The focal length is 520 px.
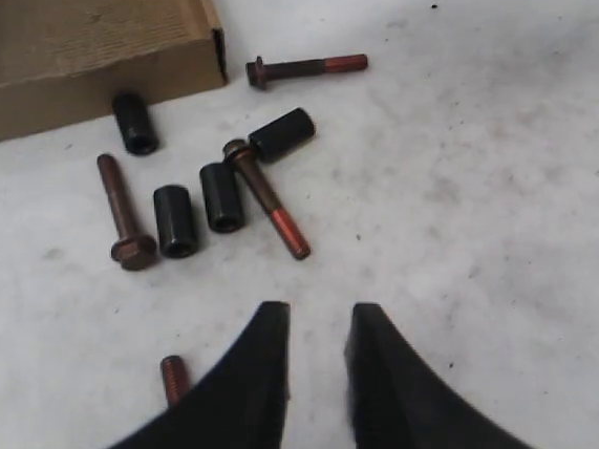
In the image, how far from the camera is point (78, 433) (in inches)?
8.39

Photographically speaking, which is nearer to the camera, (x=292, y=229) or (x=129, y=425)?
(x=129, y=425)

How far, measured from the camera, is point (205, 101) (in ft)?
1.007

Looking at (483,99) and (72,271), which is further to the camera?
(483,99)

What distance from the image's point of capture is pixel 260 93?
1.013 feet

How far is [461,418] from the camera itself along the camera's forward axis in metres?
0.073

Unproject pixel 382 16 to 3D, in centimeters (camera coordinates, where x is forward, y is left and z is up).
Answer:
(34.3, -5.6, 14.0)

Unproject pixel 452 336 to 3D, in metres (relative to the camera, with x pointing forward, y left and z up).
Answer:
(0.226, -0.066, -0.048)

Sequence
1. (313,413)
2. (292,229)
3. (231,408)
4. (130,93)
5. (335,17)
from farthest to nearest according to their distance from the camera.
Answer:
(335,17)
(130,93)
(292,229)
(313,413)
(231,408)

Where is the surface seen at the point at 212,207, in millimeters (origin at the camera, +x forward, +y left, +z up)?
(250, 42, 8)

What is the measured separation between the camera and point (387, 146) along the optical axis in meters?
0.283

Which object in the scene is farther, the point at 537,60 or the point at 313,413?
the point at 537,60

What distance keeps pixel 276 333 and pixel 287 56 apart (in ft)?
0.853

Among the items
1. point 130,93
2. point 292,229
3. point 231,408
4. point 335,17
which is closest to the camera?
point 231,408

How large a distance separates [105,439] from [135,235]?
8.5 cm

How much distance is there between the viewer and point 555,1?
34.4cm

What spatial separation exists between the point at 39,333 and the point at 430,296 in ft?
0.572

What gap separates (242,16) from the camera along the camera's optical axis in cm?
34.9

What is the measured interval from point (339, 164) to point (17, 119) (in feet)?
0.575

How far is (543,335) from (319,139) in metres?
0.148

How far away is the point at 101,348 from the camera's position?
23.0cm

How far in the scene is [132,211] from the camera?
266 millimetres

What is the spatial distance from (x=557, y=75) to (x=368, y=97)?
115 mm
